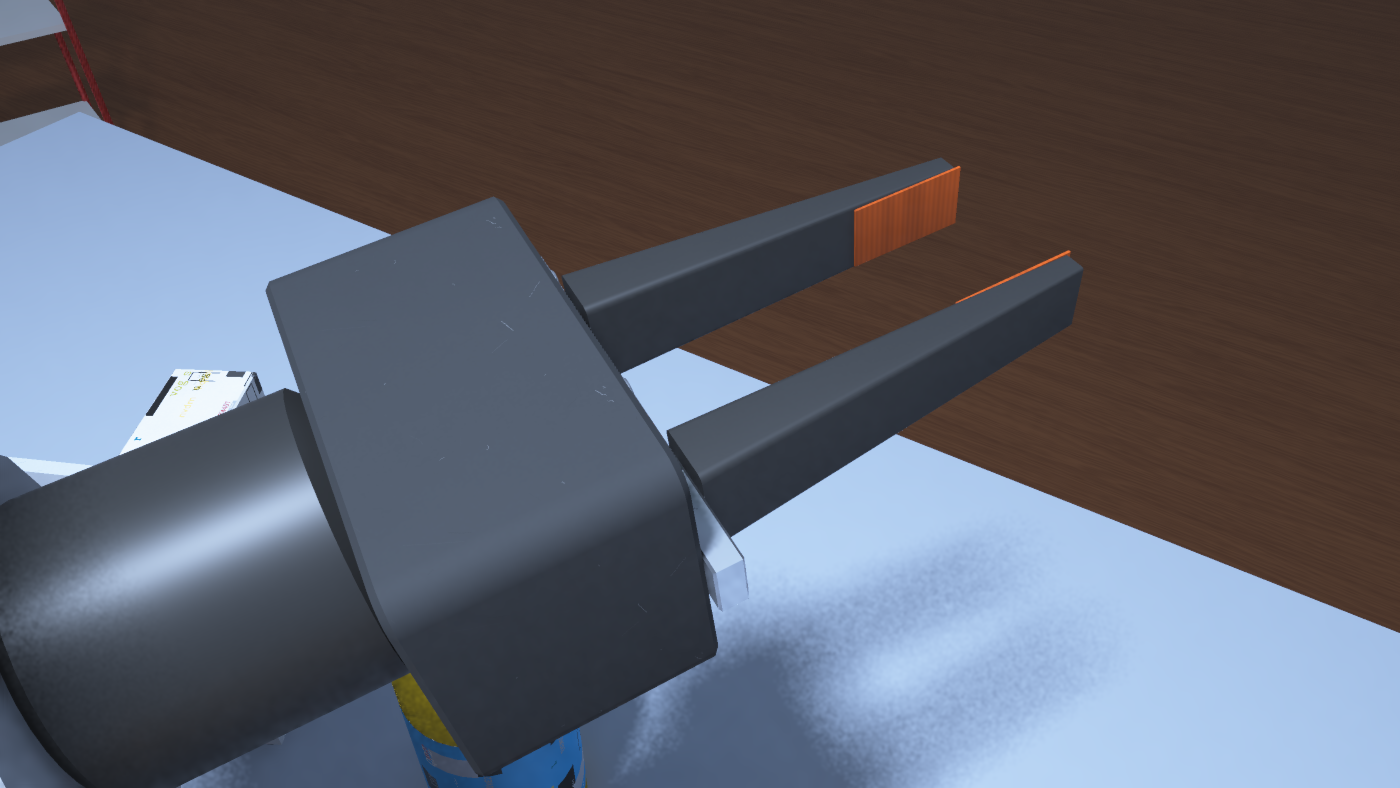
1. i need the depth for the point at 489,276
Around 19 cm.
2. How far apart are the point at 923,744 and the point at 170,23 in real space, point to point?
Around 284 cm.
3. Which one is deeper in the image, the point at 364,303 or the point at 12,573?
The point at 364,303.
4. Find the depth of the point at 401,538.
Around 15 cm.
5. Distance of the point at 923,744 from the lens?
Around 50 cm.
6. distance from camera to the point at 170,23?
Around 266 cm.
